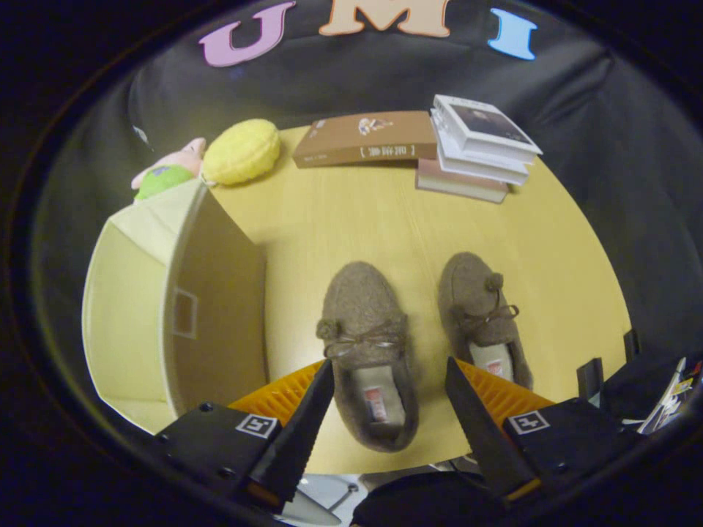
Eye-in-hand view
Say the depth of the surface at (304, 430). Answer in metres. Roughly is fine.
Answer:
About 0.08 m.
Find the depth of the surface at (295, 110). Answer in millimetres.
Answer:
That's 605 mm.
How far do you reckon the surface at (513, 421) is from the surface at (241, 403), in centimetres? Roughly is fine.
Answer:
I get 12 cm.
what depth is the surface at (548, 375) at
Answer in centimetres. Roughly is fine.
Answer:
Approximately 21 cm.
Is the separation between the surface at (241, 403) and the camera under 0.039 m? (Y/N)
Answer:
N
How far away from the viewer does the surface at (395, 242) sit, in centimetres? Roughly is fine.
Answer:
Somewhere near 34 cm.
